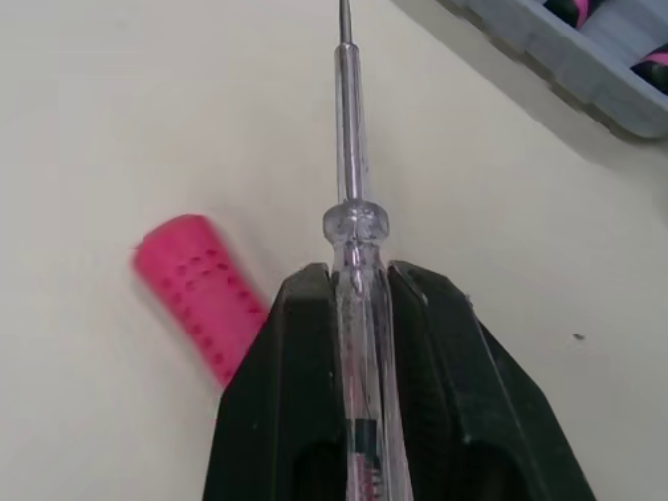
Identify the one closer to the camera: the surface at column 481, row 369 or the surface at column 463, row 203. Tell me briefly.
Answer:
Closer: the surface at column 481, row 369
depth of the surface at column 394, row 337
Tell me briefly.
Answer:
Somewhere near 8.5 centimeters.
Quick one: depth of the surface at column 387, row 293? Answer in a sentence.
Answer:
It's 9.3 centimeters away.
what depth is the surface at column 424, row 318 at
Tell me briefly.
Answer:
7.4 centimeters from the camera.
Of the surface at column 363, row 305 and the surface at column 506, row 39, which lies nearer to the camera? Tell me briefly.
Answer:
Closer: the surface at column 363, row 305
If I drew a straight line from the surface at column 394, row 337 to the surface at column 424, row 318, how long would it be? Tell me briefly.
Answer:
Somewhere around 1.3 centimeters.
What is the Euclidean distance between the surface at column 506, row 39 and the surface at column 481, row 369? Tell me briefly.
Answer:
Estimated: 12.7 centimeters.
